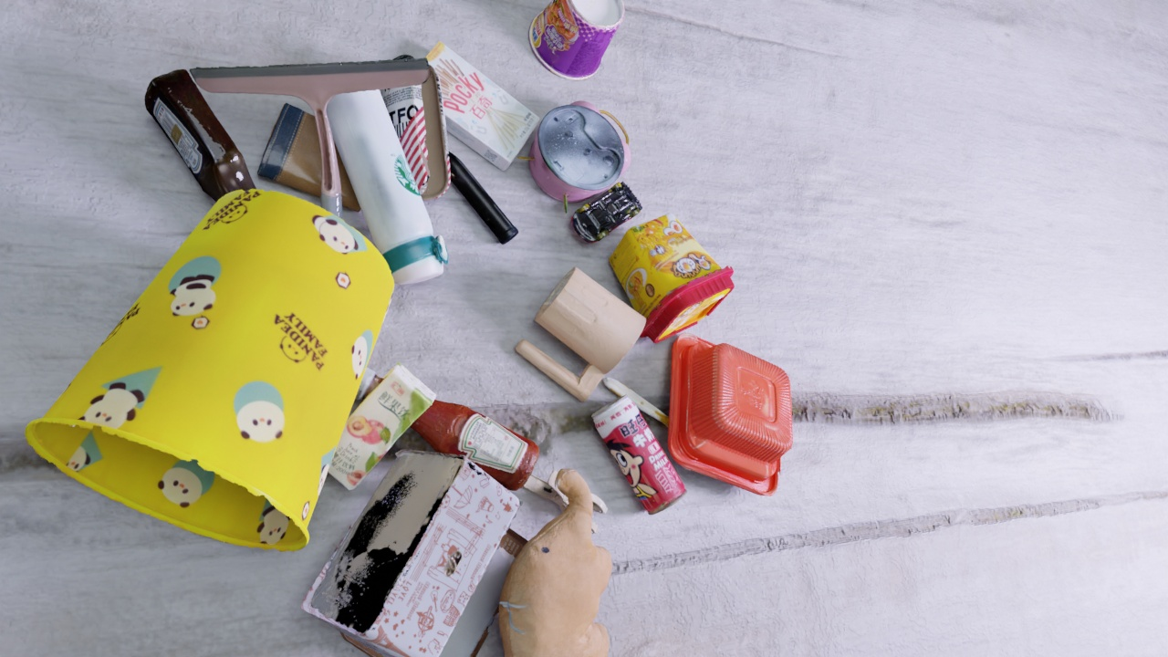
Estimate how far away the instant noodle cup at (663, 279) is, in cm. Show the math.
Endpoints: (643, 223), (694, 324)
True size ≈ 14.1 cm
Size in the image = √((694 - 643)² + (324 - 223)²) = 113 px
Focal length ≈ 840 px
Distance from the camera = focal length × true size / size in the image = 840 × 14.1 / 113 = 104.8 cm
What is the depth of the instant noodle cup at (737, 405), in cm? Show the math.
Endpoints: (731, 345), (732, 485)
True size ≈ 17.1 cm
Size in the image = √((732 - 731)² + (485 - 345)²) = 140 px
Distance from the camera = focal length × true size / size in the image = 840 × 17.1 / 140 = 102.6 cm
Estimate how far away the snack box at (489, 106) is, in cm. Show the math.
Endpoints: (425, 58), (530, 137)
True size ≈ 16.1 cm
Size in the image = √((530 - 425)² + (137 - 58)²) = 131 px
Distance from the camera = focal length × true size / size in the image = 840 × 16.1 / 131 = 103.2 cm
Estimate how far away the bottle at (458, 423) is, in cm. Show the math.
Endpoints: (361, 383), (533, 471)
True size ≈ 20.2 cm
Size in the image = √((533 - 361)² + (471 - 383)²) = 193 px
Distance from the camera = focal length × true size / size in the image = 840 × 20.2 / 193 = 87.9 cm
